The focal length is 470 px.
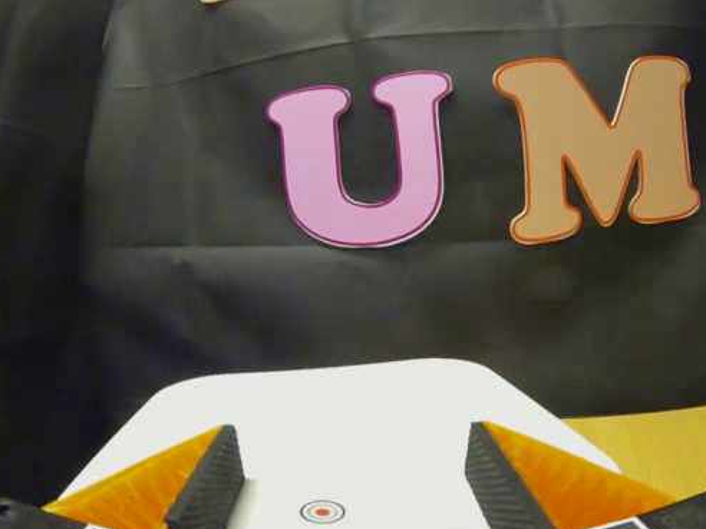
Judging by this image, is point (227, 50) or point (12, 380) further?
point (227, 50)

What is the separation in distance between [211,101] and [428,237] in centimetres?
46.5

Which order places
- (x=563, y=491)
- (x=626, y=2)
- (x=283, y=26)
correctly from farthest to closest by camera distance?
(x=283, y=26)
(x=626, y=2)
(x=563, y=491)

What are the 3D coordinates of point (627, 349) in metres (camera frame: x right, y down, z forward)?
(0.435, 0.165, 0.620)

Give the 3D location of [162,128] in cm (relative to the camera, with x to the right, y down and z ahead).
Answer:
(-36.0, -28.4, 76.5)

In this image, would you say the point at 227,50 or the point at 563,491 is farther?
the point at 227,50

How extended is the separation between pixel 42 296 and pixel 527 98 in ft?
2.816

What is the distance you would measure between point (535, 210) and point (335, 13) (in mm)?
490

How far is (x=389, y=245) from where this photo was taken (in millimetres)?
689

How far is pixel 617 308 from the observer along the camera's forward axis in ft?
2.007

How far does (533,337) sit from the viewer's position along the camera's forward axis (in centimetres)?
66.2

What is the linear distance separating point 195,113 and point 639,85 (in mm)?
747

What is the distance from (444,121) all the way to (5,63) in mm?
715

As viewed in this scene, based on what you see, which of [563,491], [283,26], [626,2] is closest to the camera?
[563,491]

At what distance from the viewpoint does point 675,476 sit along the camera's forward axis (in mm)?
387

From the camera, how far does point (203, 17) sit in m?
0.719

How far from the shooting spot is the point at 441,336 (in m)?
0.704

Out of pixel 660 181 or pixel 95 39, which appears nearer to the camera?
pixel 660 181

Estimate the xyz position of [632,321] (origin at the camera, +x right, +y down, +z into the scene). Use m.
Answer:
(0.432, 0.112, 0.608)

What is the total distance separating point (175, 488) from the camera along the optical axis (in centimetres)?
10.9

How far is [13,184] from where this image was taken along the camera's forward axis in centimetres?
56.8

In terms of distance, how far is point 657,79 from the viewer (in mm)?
514

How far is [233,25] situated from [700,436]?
1077 millimetres
